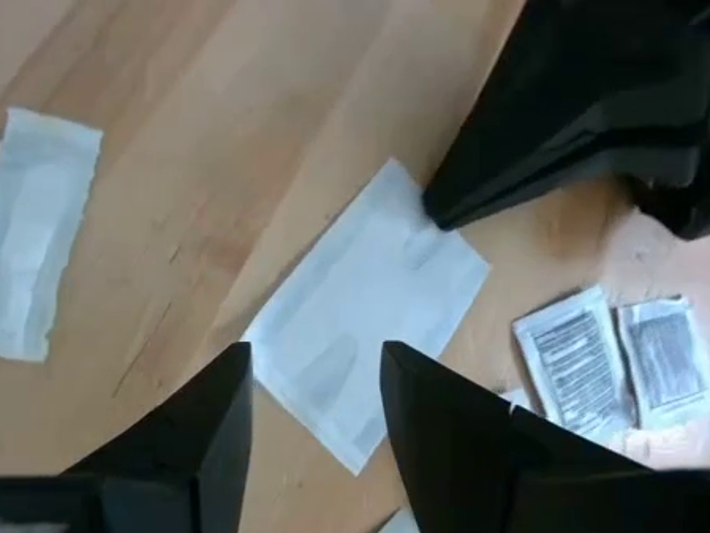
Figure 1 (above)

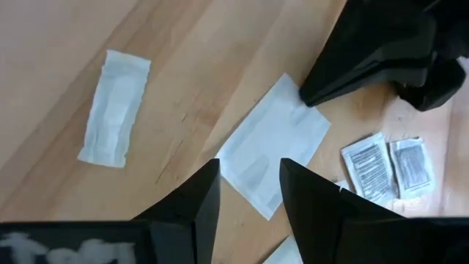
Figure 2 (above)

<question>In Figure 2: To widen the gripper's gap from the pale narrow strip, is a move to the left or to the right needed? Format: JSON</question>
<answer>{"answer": "right"}</answer>
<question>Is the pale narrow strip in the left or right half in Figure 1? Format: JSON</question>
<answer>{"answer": "left"}</answer>
